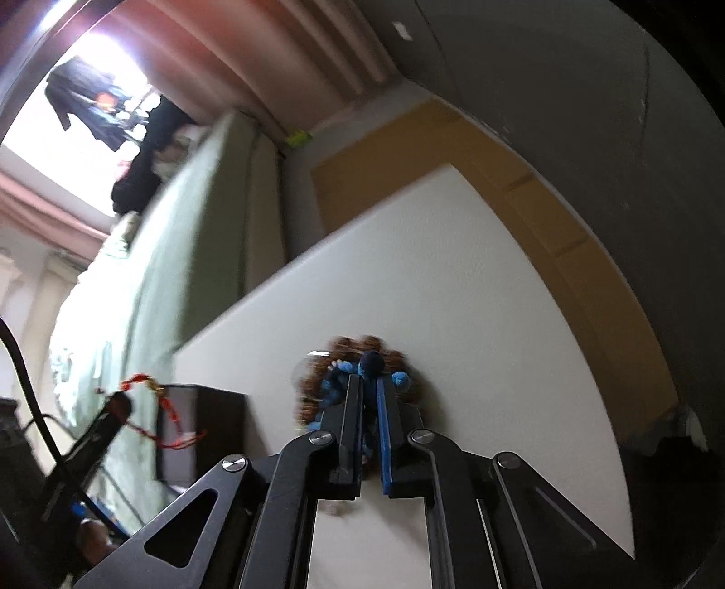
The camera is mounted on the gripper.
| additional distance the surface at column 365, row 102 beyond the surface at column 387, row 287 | 38.1 in |
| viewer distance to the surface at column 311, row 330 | 8.8 in |
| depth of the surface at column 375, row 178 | 35.6 in |
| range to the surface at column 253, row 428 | 8.8 in |
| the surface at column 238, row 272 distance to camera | 23.2 in |
